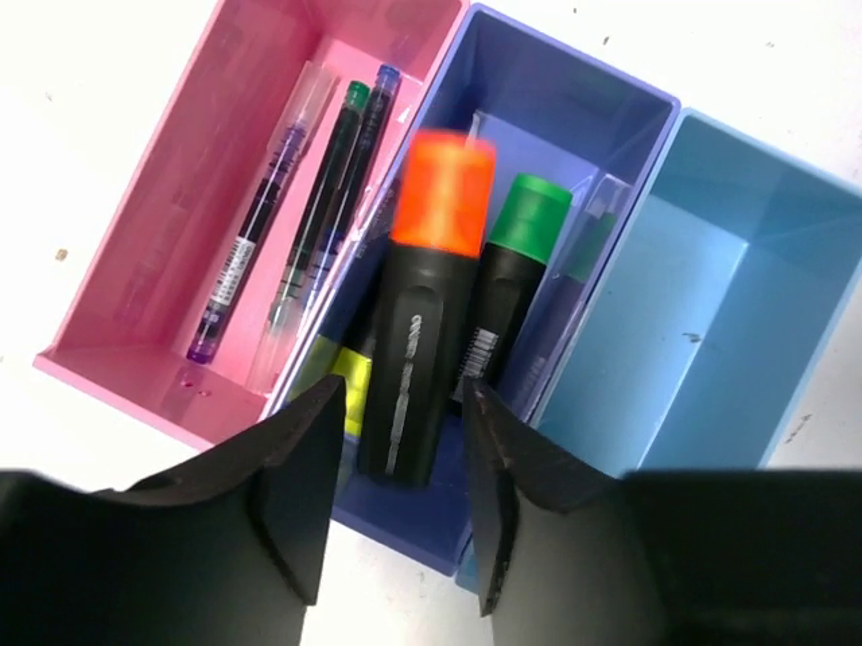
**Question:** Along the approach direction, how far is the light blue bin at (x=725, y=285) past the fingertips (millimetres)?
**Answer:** ~81mm

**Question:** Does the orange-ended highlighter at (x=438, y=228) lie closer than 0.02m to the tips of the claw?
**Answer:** no

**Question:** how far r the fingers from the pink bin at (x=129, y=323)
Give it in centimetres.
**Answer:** ~11.9cm

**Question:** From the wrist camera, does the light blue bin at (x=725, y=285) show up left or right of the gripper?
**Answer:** right

